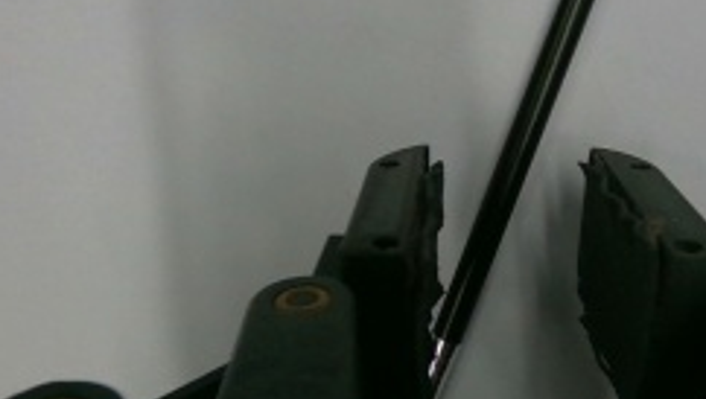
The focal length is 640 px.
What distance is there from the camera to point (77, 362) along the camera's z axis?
150 millimetres

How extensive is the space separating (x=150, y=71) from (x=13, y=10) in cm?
3.5

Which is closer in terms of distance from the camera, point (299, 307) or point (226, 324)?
point (299, 307)

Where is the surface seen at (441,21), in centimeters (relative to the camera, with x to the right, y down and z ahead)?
(1.7, -3.3, 11.6)

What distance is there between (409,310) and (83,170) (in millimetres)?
97

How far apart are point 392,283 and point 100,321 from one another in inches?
3.77

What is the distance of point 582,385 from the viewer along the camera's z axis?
11.4cm

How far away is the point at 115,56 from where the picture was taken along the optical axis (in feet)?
0.46

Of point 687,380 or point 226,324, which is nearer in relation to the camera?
point 687,380

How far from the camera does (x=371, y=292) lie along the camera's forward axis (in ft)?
0.24

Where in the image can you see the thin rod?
(552, 80)

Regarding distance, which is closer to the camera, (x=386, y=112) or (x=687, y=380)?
(x=687, y=380)

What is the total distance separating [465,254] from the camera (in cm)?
11.7

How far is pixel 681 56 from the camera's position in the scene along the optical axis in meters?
0.10

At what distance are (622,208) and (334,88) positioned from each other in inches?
2.53

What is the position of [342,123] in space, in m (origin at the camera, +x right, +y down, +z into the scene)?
(-0.002, -0.015, 0.125)

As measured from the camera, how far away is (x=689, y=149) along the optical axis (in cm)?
10.4

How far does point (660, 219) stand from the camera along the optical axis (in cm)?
7.2
